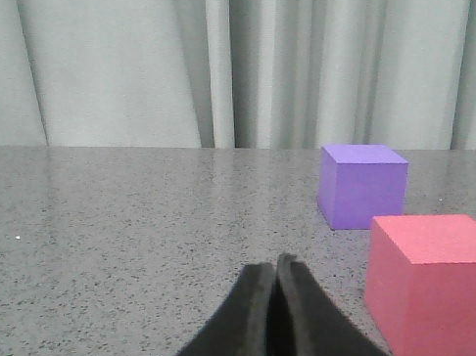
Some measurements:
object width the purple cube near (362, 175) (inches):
3
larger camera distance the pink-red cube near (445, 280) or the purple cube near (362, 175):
purple cube
